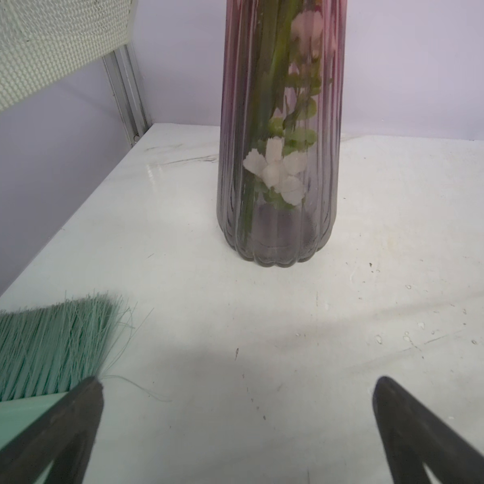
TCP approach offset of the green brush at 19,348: 7cm
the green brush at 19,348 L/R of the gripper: left
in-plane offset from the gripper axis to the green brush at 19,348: 15cm left and 6cm down
